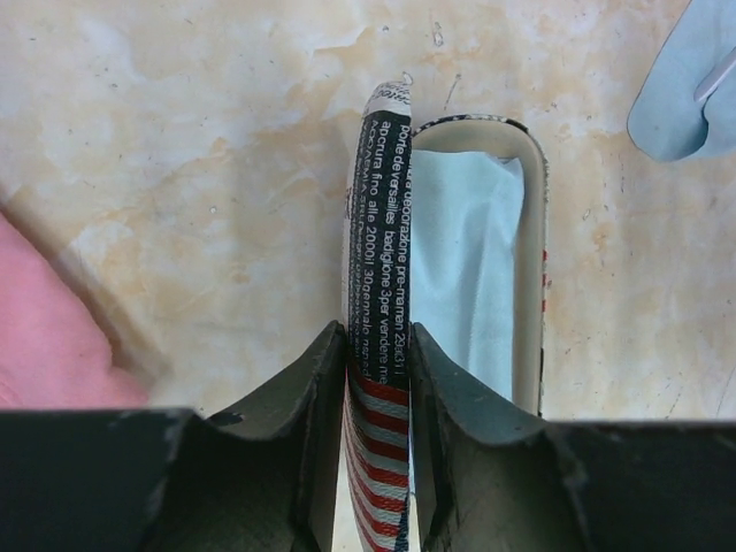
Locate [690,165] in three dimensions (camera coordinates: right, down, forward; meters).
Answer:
(0.178, -0.063, 0.250)

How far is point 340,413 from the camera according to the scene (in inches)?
4.71

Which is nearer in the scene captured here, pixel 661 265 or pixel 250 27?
pixel 250 27

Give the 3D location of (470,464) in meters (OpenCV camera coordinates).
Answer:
(0.010, 0.020, 0.047)

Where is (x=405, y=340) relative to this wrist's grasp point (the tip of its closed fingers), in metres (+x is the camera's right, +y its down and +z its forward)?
(0.008, -0.002, -0.028)

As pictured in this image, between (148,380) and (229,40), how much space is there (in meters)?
0.14

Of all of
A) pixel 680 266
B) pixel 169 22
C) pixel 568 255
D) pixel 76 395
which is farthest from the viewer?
pixel 680 266

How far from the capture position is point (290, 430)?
0.06m

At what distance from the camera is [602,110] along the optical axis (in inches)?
9.06

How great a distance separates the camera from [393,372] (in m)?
0.12

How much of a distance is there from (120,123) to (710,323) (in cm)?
32.2

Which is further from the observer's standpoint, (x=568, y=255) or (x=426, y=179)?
(x=568, y=255)

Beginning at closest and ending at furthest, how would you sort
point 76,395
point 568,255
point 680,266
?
point 76,395, point 568,255, point 680,266

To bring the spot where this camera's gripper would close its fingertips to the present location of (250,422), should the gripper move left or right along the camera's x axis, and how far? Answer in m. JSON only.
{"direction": "left", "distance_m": 0.020}

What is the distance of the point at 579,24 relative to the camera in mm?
223

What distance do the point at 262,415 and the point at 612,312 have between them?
0.22 meters

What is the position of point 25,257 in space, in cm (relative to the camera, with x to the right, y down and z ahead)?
(-11.8, -0.7, 15.1)

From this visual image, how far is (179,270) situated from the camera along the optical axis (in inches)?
7.00

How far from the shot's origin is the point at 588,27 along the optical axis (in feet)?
0.74

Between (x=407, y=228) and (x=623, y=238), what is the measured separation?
17.5 cm

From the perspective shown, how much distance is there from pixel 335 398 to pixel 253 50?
0.480 feet

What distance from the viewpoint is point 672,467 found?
31 mm

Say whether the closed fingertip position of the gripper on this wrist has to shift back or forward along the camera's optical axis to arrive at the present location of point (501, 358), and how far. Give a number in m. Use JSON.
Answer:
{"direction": "forward", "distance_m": 0.029}

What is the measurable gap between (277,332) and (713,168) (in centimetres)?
25.9

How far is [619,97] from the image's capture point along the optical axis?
0.763ft

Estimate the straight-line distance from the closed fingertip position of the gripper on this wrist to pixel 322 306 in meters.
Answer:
0.05
